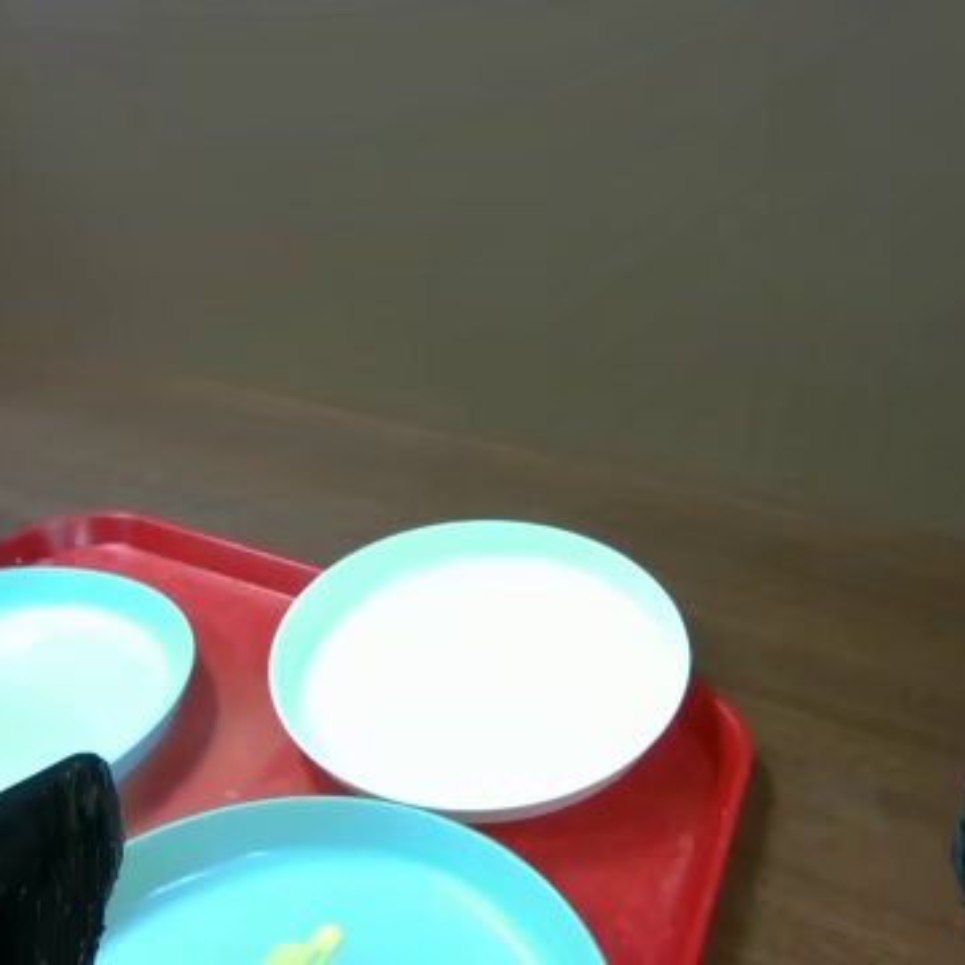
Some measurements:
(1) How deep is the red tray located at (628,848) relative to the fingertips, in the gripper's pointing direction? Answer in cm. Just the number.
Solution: 16.4
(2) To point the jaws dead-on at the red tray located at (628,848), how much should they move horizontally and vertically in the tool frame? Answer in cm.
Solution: right: 3.2 and down: 18.7
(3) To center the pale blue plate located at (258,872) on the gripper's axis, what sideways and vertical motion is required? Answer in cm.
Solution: left: 9.8 and down: 17.7
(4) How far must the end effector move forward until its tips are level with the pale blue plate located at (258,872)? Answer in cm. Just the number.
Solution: 14.3
